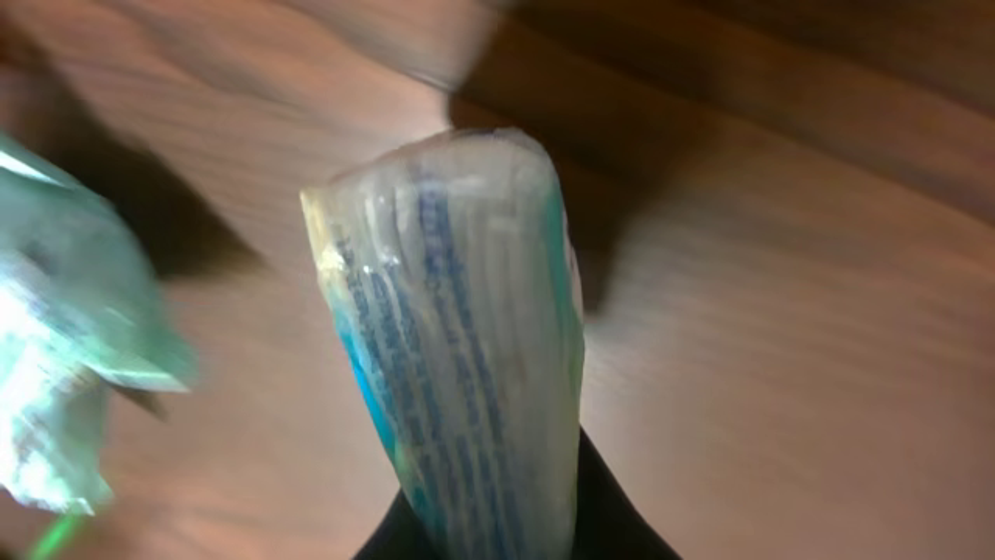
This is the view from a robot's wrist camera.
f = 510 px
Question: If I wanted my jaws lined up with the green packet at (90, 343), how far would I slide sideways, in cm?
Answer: left by 8.9

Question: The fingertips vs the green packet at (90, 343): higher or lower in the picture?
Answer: lower

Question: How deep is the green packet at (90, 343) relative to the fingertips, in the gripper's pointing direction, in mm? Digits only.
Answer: 23

